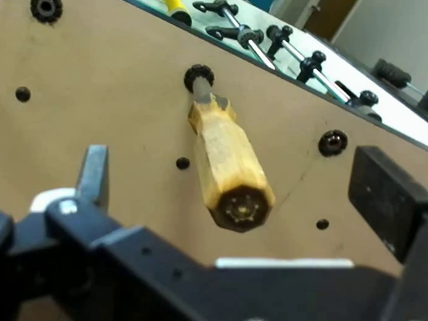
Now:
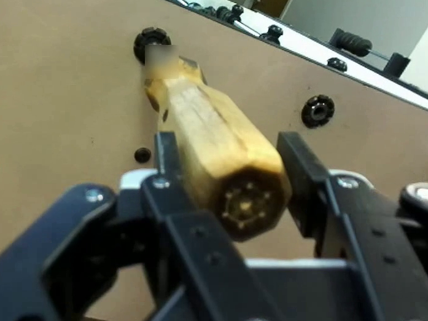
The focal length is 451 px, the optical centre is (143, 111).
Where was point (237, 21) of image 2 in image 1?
[285, 42]
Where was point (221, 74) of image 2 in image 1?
[253, 105]
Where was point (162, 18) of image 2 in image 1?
[209, 56]
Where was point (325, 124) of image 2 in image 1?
[339, 154]
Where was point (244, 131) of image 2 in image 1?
[246, 161]
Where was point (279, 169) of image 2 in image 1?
[265, 189]
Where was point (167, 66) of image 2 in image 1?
[204, 102]
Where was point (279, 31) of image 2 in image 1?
[322, 57]
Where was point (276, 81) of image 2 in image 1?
[299, 115]
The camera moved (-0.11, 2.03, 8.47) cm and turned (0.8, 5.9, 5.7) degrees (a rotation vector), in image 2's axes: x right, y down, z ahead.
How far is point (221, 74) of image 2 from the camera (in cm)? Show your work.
Same point in image 1: (253, 105)
Lens distortion: small
With the camera's turn undone = (253, 105) rotated by (-0.8, -5.9, -5.7) degrees = (204, 103)
Parallax in y = 103 - 74 = 29 px
Pixels from centre = 103 - 111 = -8 px
Depth = (focal length · move down - pixels from centre · move ahead) / parallax = (451 · 2.03 - (-8) · 8.47) / 29 = (915.53 - (-67.76)) / 29 = 983.29 / 29 = 33.9 cm
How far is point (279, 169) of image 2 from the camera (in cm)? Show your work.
Same point in image 1: (265, 189)
Lens distortion: small
With the camera's turn undone = (265, 189) rotated by (-0.8, -5.9, -5.7) degrees = (224, 184)
Parallax in x = 224 - 279 = -55 px
Pixels from centre = 224 - 143 = 81 px
Depth = (focal length · move right - pixels from centre · move ahead) / parallax = (451 · (-0.11) - 81 · 8.47) / (-55) = (-49.61 - 686.07) / (-55) = -735.68 / (-55) = 13.4 cm
